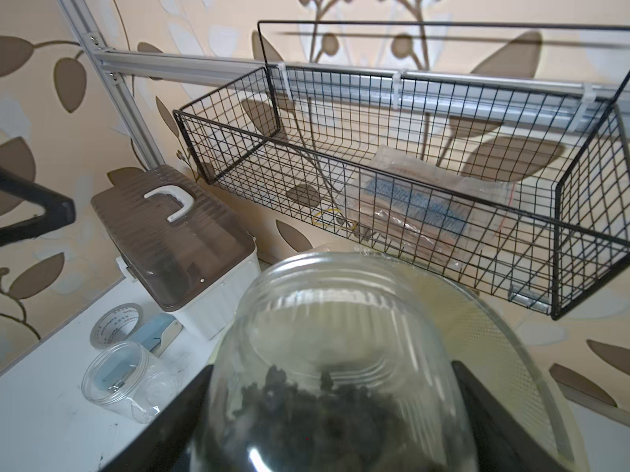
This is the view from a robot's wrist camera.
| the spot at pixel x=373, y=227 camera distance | 0.251 metres. |
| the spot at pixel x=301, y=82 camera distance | 0.354 metres. |
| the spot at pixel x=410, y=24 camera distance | 0.267 metres. |
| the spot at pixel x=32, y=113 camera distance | 0.555 metres. |
